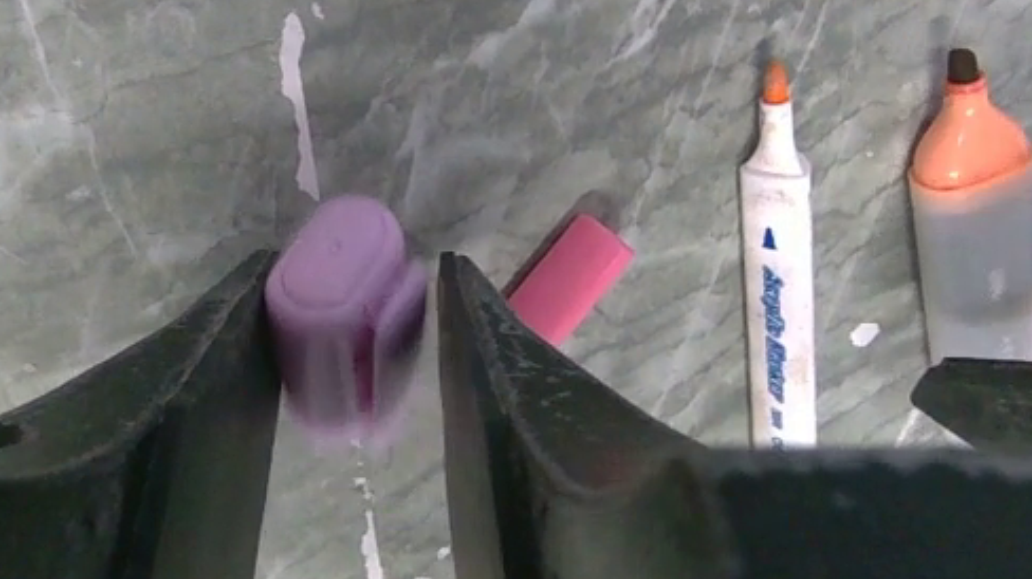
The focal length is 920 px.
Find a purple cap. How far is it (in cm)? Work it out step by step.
Pixel: (345, 284)
Opposite edges: (330, 433), (355, 198)
Apparent span = sqrt((355 - 330)^2 + (433 - 198)^2) = 236 px
Actual span ≈ 3.5 cm
Distance from the camera = focal length * actual span / apparent span = 920 * 3.5 / 236 = 13.6 cm
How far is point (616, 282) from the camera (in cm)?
17.6
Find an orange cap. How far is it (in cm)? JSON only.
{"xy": [975, 148], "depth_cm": 17.6}
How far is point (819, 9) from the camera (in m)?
0.166
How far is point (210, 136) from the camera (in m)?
0.141
